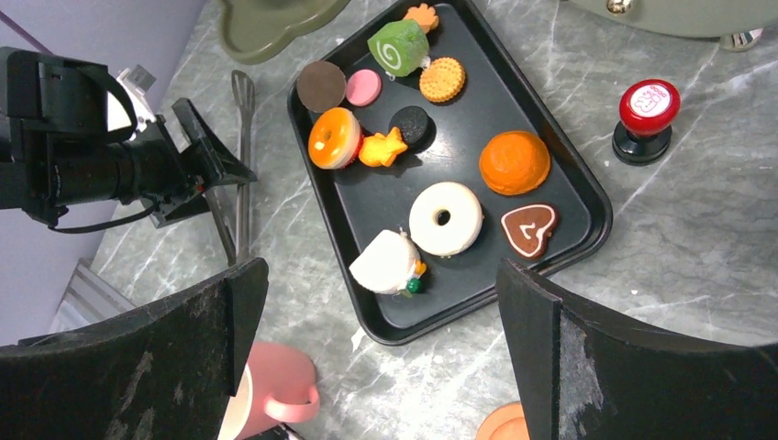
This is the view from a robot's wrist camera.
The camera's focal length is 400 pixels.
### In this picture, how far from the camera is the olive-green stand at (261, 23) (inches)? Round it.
Depth: 23 inches.

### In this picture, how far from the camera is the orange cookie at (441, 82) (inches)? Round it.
Depth: 16 inches.

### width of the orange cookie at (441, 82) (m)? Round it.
Roughly 0.05 meters.

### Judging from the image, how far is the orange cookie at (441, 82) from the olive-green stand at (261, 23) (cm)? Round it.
approx 32 centimeters

